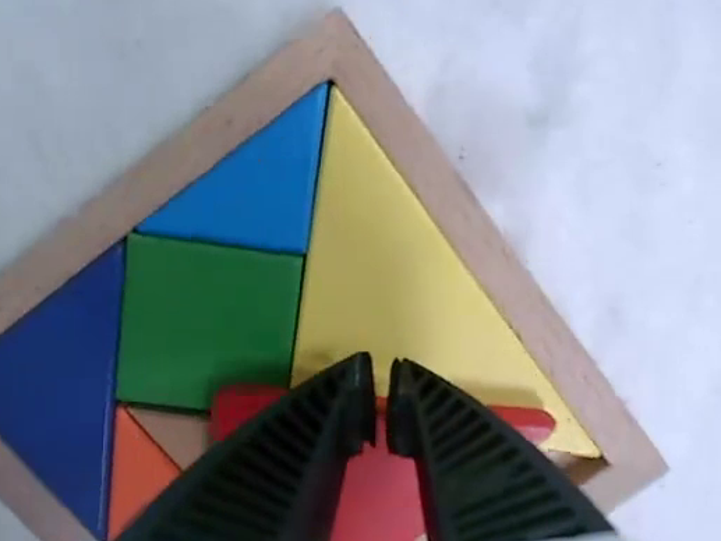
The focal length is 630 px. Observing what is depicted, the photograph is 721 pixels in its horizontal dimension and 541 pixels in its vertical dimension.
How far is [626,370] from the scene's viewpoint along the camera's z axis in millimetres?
138

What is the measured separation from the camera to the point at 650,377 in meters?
0.138

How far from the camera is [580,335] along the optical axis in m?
0.137

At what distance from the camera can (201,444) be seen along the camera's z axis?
0.137 metres

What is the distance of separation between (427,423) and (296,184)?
0.054 metres

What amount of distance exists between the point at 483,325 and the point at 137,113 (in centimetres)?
8.4

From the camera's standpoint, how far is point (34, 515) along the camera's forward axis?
0.467 feet

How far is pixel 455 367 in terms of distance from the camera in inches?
5.21

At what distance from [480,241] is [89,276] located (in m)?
0.080

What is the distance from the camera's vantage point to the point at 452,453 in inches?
3.79

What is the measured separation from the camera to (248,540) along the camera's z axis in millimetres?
83

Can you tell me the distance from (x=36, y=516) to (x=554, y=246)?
12.8cm

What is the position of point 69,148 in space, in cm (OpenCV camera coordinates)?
(-6.0, -2.5, 13.6)

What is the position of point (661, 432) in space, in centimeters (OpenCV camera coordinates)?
(6.9, 3.7, 14.0)

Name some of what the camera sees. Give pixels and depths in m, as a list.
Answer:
- green square (212, 318): 0.131 m
- dark blue triangle (43, 384): 0.135 m
- yellow triangle (392, 271): 0.130 m
